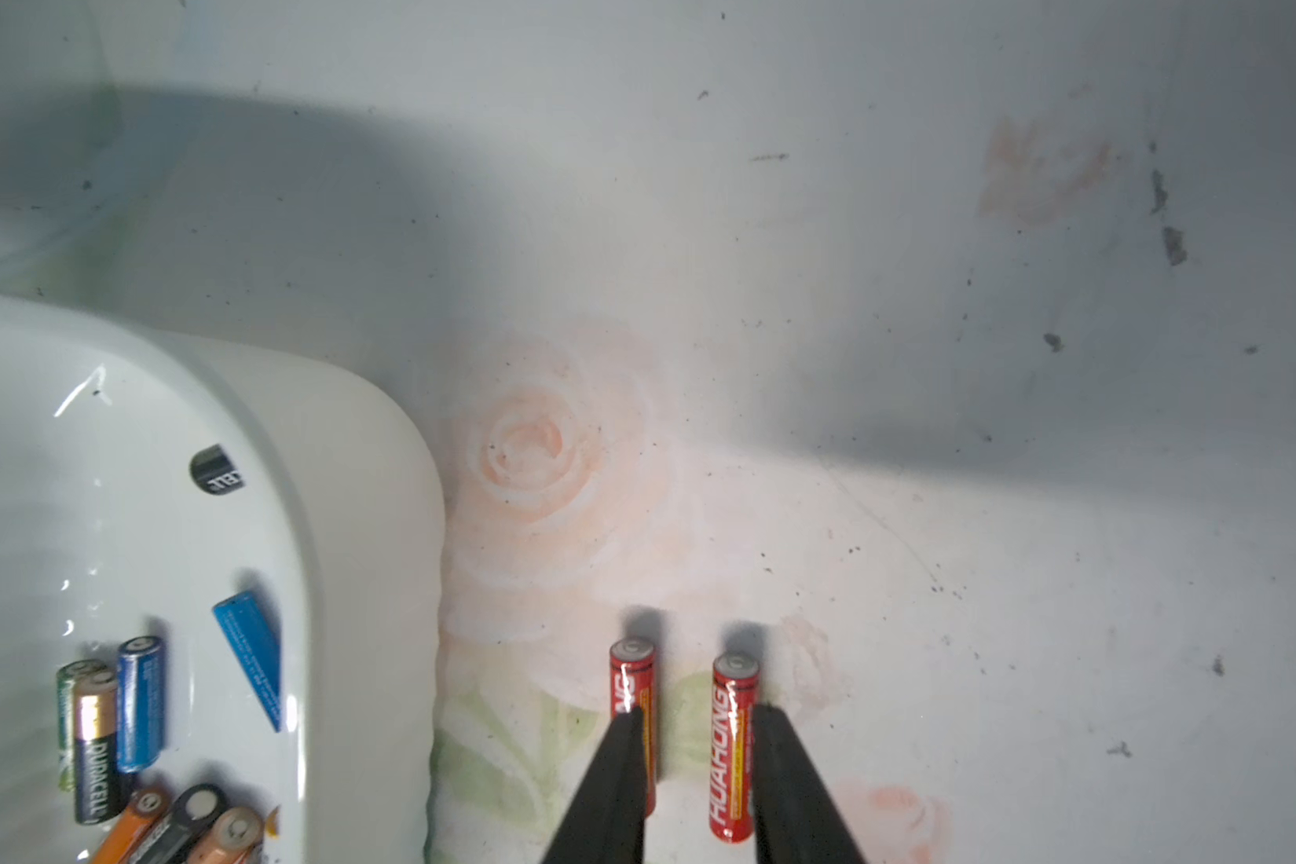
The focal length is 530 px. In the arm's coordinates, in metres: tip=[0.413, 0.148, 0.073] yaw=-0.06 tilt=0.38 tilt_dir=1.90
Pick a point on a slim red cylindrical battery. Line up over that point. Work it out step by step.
Slim red cylindrical battery: at (737, 672)
Where the gripper would land: (713, 584)
Offset right in the image ≈ 0.008 m
Offset up in the image ≈ -0.021 m
Image right, in the arm's axes = (cos(yaw), sin(yaw)) = (cos(-0.06), sin(-0.06)) = (0.998, -0.060)
Image up, in the arm's axes = (-sin(yaw), cos(yaw)) = (0.060, 0.998)
Move = offset right * image right + offset up * image up = 0.008 * (0.998, -0.060) + (-0.021) * (0.060, 0.998) = (0.007, -0.021) m
Goal = tip + move = (0.413, 0.148) + (0.007, -0.021) = (0.420, 0.127) m
Distance to move = sqrt(0.007^2 + (-0.021)^2) = 0.022 m
Lined up already (within 0.02 m)? 0.022 >= 0.02, so no
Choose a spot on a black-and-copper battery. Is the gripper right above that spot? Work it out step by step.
Black-and-copper battery: at (93, 695)
Where the gripper would land: (713, 584)
Offset right in the image ≈ -0.210 m
Offset up in the image ≈ -0.047 m
Image right, in the arm's axes = (cos(yaw), sin(yaw)) = (cos(-0.06), sin(-0.06)) = (0.998, -0.060)
Image up, in the arm's axes = (-sin(yaw), cos(yaw)) = (0.060, 0.998)
Move = offset right * image right + offset up * image up = -0.210 * (0.998, -0.060) + (-0.047) * (0.060, 0.998) = (-0.212, -0.034) m
Goal = tip + move = (0.413, 0.148) + (-0.212, -0.034) = (0.201, 0.114) m
Distance to move = sqrt((-0.212)^2 + (-0.034)^2) = 0.215 m
Lined up (within 0.02 m)? 0.215 >= 0.02, so no
